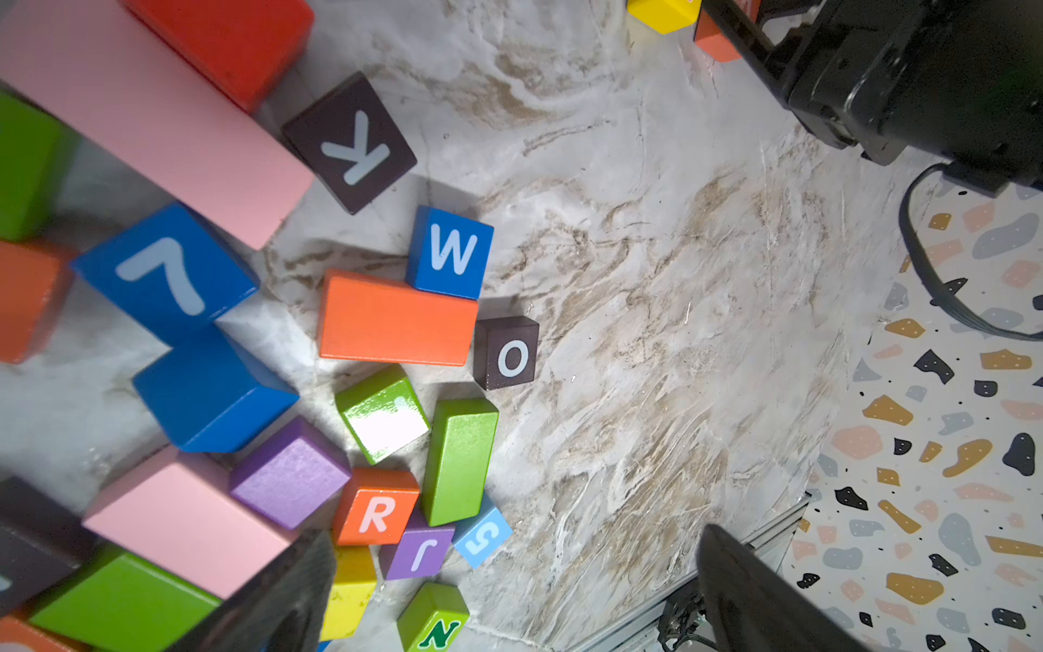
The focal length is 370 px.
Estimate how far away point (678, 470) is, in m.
0.343
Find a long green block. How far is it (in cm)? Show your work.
Pixel: (465, 419)
Opposite edges: (449, 522), (469, 399)
Size in the image = sqrt((469 - 449)^2 + (522 - 399)^2) = 125 px
Physical size ≈ 6.2 cm
Distance = focal length * physical size / size in the image = 370 * 6.2 / 125 = 18.4 cm
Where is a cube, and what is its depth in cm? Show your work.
Pixel: (295, 471)
Opposite edges: (262, 444), (318, 509)
Size in the image = sqrt((318 - 262)^2 + (509 - 444)^2) = 86 px
Physical size ≈ 3.3 cm
Distance = focal length * physical size / size in the image = 370 * 3.3 / 86 = 14.2 cm
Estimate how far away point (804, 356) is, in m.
0.427
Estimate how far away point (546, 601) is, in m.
0.294
